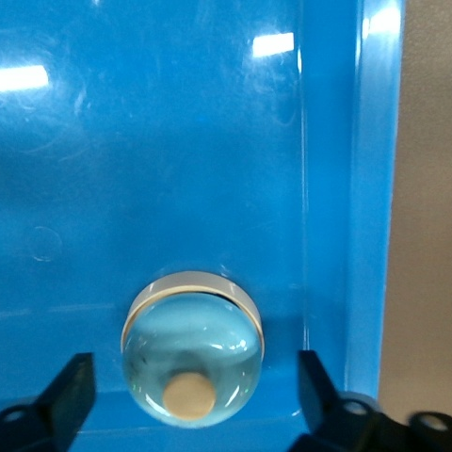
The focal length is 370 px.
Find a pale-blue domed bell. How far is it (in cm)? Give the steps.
Pixel: (193, 350)
Edges: (192, 270), (192, 427)
Apparent size = 427 − 270 = 157 px
Actual size ≈ 6.3 cm
Distance = focal length × actual size / apparent size = 370 × 6.3 / 157 = 14.8 cm
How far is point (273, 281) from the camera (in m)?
0.163
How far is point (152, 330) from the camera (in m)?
0.142
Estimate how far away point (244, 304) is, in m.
0.153
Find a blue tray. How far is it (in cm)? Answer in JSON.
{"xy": [57, 188], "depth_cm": 15.1}
